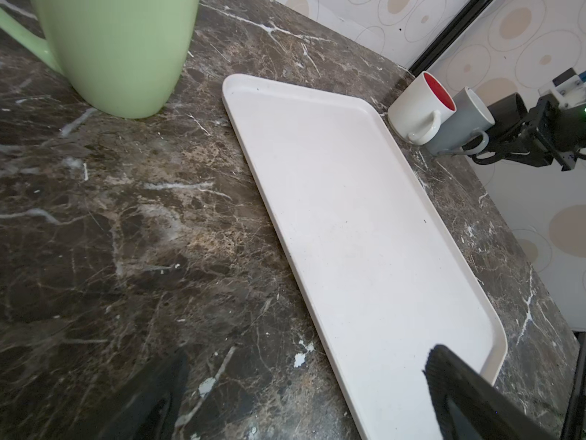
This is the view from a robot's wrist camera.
Q1. closest to cam between the surface at (152, 371) and the grey mug at pixel (467, 121)?
A1. the surface at (152, 371)

Q2. The surface at (21, 116) vs the surface at (453, 54): is the first one farther from the camera? (Y/N)
A2. N

Q3. Between the surface at (112, 92) and the surface at (532, 17), which is nearer the lens?
A3. the surface at (112, 92)

Q4. Range to the surface at (125, 65)?
A4. approximately 15.4 cm

Q5. What's the distance from my viewpoint to the surface at (465, 223)?
A5. approximately 42.4 cm

